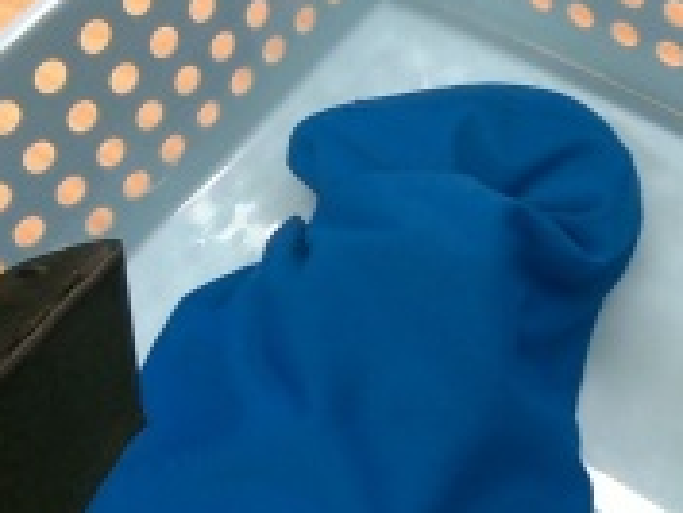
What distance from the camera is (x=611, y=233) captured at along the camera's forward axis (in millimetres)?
197

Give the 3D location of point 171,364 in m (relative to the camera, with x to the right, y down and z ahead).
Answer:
(-0.040, 0.026, 0.207)

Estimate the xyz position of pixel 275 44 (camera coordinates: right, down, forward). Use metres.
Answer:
(-0.020, -0.066, 0.262)

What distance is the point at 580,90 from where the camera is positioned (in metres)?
0.26

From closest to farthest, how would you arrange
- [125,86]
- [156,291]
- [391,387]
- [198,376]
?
[391,387]
[198,376]
[125,86]
[156,291]

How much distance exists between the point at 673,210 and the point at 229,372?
132mm

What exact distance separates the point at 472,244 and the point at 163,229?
0.12 m

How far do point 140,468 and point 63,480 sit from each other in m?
0.12

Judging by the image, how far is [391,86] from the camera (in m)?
0.27

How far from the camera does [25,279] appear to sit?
85mm

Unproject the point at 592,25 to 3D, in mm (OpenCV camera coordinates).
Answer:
(75, -69, 242)

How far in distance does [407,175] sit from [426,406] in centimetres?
5.4

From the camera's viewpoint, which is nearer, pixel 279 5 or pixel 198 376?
pixel 198 376

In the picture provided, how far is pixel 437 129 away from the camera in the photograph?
0.701 feet

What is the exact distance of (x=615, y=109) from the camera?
0.820 ft

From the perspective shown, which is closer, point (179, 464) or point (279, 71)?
point (179, 464)

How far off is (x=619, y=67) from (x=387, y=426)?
0.458ft

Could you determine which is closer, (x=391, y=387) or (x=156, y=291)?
(x=391, y=387)

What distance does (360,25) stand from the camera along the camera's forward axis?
28.5 cm

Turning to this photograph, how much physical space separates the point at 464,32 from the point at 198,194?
0.337ft

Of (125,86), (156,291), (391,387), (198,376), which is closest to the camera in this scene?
(391,387)

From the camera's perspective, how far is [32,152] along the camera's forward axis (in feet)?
0.71

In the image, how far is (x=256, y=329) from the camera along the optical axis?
0.609ft
